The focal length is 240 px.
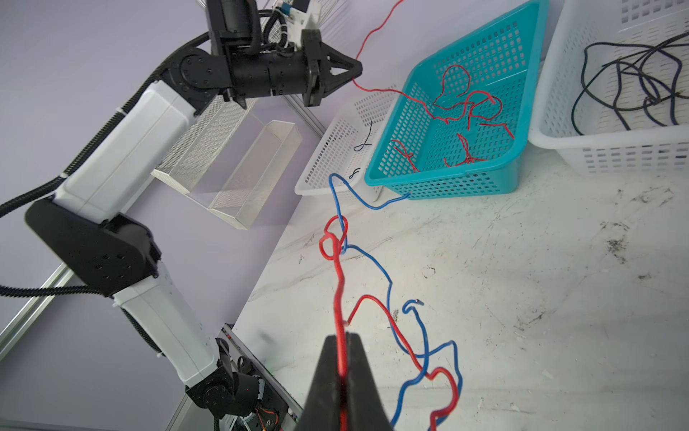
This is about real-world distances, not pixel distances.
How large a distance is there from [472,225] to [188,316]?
471 millimetres

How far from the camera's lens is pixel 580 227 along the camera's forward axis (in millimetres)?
296

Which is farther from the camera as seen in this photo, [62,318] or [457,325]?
[62,318]

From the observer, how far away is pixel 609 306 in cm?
24.7

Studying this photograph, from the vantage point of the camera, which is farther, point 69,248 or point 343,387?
point 69,248

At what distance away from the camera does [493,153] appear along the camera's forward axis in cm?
42.7

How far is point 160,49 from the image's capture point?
0.656 metres

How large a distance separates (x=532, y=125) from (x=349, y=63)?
276mm

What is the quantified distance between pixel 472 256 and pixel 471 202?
0.095 m

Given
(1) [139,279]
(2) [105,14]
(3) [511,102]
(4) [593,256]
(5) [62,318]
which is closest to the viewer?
(4) [593,256]

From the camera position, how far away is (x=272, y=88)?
0.364 metres

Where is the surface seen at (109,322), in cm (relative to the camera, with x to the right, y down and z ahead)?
(-55.2, 25.6, 57.9)

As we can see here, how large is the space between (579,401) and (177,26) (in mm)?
1047

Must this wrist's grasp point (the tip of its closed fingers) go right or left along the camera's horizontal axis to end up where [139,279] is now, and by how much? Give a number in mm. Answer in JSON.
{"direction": "left", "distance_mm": 267}

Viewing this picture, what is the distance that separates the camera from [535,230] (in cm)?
32.6

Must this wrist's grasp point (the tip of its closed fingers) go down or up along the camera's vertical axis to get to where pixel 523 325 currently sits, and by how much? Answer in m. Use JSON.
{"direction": "down", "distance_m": 0.077}

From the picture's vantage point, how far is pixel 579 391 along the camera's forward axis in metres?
0.230

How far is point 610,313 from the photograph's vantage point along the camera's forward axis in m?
0.243

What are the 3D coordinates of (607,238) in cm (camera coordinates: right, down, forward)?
(30.4, 3.2, 27.4)

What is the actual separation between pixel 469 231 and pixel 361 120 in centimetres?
52.4

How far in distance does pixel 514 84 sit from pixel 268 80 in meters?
0.471

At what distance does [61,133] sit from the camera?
53.7 centimetres

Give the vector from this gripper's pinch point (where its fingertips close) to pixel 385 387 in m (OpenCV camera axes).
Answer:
(0.066, 0.188, 0.250)

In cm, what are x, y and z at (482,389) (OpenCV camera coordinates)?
(16.2, 19.3, 27.6)

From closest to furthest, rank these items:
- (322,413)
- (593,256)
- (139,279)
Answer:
(322,413) → (593,256) → (139,279)

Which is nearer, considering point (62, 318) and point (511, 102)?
point (511, 102)

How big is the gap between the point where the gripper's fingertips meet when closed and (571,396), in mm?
287
